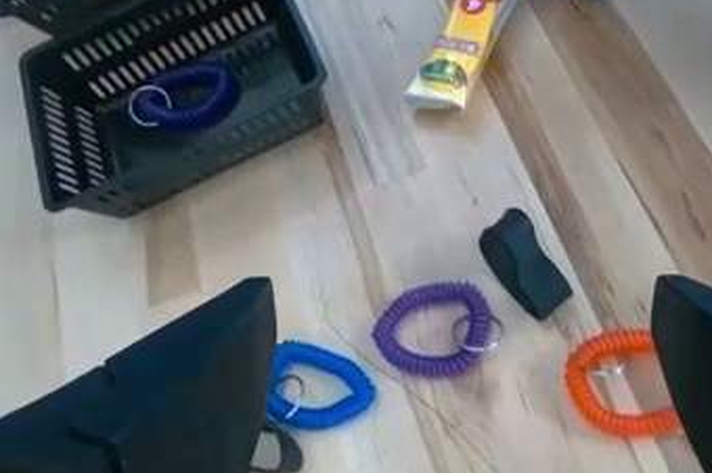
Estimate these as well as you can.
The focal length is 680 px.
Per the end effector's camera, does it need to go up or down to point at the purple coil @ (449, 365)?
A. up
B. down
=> B
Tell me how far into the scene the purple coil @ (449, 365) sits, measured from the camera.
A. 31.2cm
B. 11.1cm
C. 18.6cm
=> A
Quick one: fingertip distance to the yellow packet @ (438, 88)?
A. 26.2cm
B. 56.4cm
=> A
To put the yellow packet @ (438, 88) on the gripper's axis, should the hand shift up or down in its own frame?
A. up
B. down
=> B
